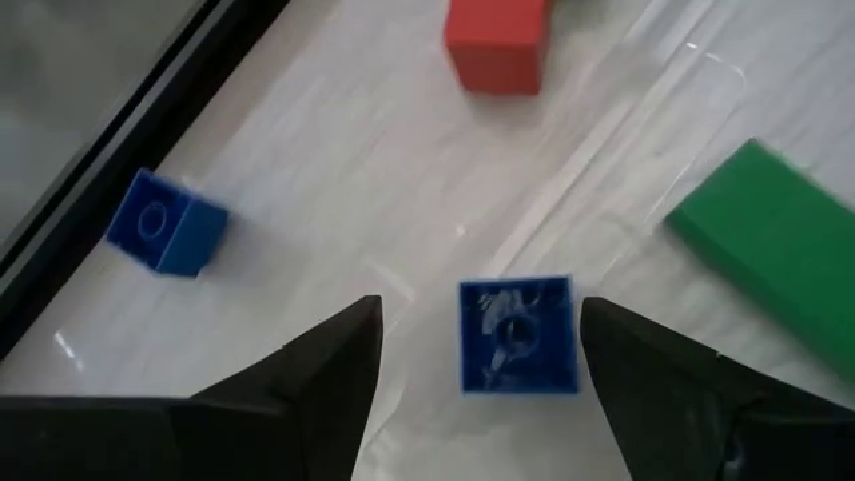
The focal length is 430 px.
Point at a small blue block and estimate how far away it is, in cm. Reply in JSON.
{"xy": [167, 226], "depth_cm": 17.0}
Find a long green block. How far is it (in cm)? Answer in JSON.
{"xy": [762, 225], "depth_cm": 11.6}
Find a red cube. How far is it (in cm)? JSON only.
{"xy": [497, 28], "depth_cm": 13.3}
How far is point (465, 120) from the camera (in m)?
0.163
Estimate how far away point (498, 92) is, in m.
0.161
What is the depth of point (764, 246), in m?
0.116
